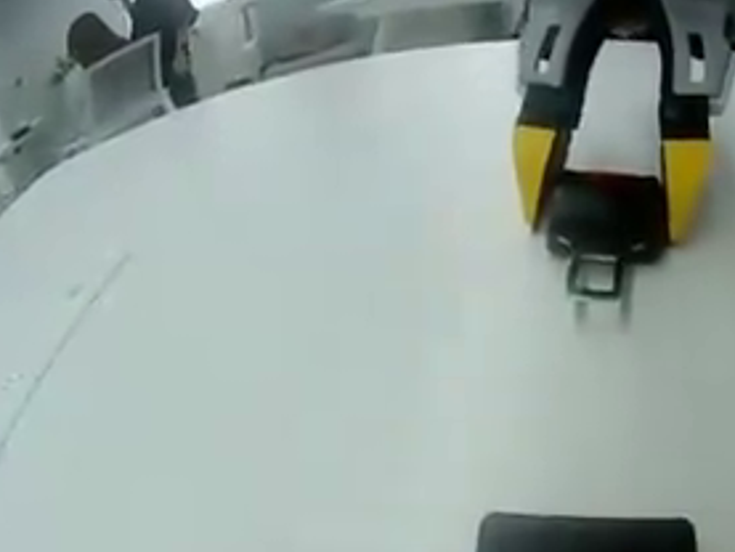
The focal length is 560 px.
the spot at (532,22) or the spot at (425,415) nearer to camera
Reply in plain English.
the spot at (425,415)
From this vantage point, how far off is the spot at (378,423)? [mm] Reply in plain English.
It's 187 millimeters away.
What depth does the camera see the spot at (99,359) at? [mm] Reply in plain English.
Its depth is about 280 millimeters.
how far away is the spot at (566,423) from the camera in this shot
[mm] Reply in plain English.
I'd say 166 millimeters.
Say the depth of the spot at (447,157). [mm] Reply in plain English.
Maybe 361 millimeters.
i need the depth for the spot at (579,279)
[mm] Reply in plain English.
I'd estimate 219 millimeters.
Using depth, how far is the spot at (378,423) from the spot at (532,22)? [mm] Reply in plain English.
They're about 205 millimeters apart.
